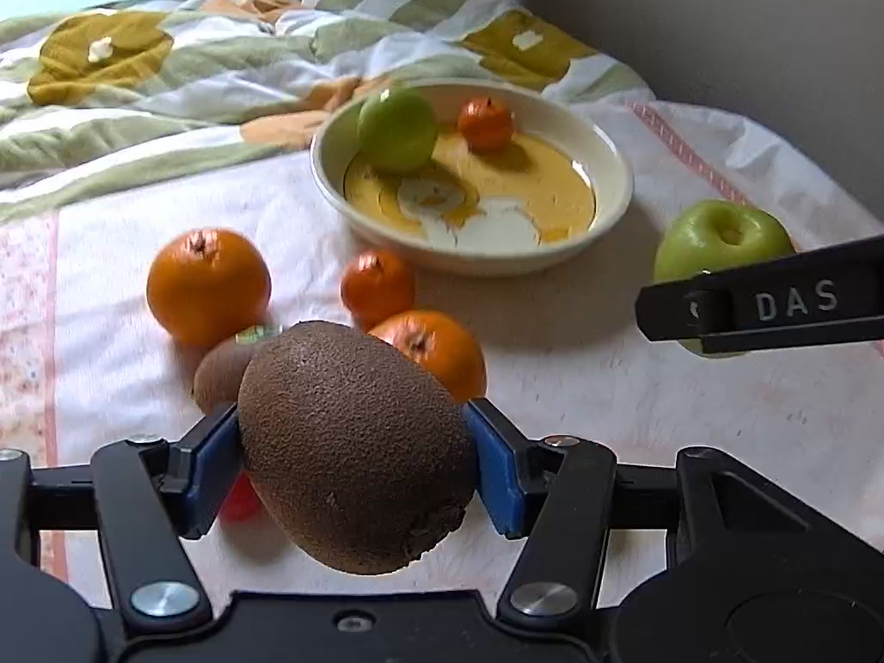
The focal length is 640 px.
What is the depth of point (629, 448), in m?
0.267
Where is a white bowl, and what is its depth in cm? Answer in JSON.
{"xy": [538, 116], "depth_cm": 44.4}
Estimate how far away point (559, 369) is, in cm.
30.4
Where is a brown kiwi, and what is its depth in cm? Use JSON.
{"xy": [357, 446], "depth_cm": 12.2}
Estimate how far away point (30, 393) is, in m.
0.297
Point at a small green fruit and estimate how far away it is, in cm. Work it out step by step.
Position in the image: (395, 128)
Edge pixels: (397, 88), (397, 174)
Size in the image = 174 − 88 = 86 px
True size ≈ 5.6 cm
Distance from the camera = focal length × true size ÷ size in the image = 640 × 5.6 ÷ 86 = 41.7 cm
